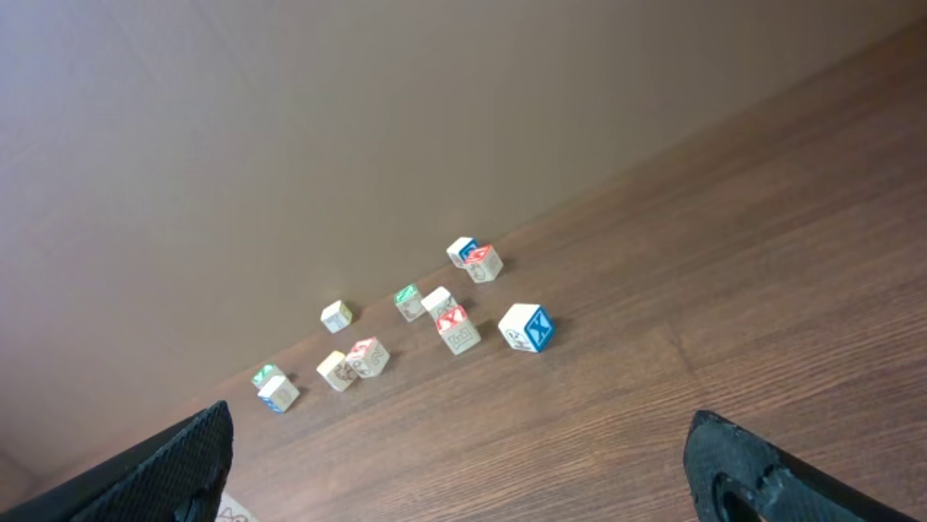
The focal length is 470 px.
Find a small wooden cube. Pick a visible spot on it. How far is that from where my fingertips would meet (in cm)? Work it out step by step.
Where the fingertips would meet: pixel (458, 432), depth ≈ 9.5 cm
Small wooden cube: pixel (368, 355), depth ≈ 51.7 cm
Ahead = object depth − fingertip depth = 51.7 − 9.5 = 42.2 cm
Right of the fingertips ≈ -9.9 cm
Down from the fingertips ≈ 7.1 cm
Total distance = √(ahead² + right² + down²) = √(42.2² + (-9.9)² + 7.1²) = 43.9 cm
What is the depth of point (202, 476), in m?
0.08
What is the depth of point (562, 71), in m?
0.56
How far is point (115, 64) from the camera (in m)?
0.56
